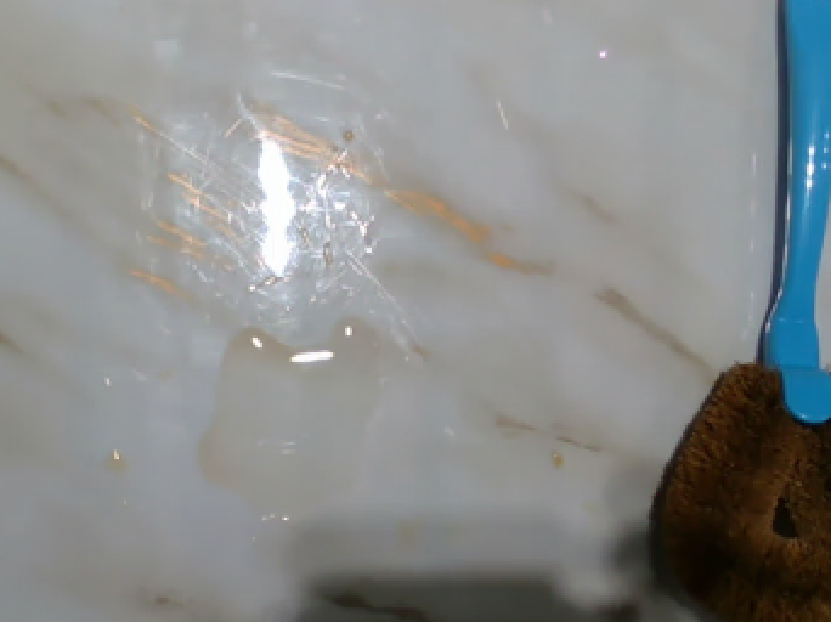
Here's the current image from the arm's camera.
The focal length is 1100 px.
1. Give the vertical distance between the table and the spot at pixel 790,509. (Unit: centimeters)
2.9cm
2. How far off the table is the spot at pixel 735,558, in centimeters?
3.0cm
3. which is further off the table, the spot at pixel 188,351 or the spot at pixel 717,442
the spot at pixel 717,442
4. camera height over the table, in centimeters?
42.5cm
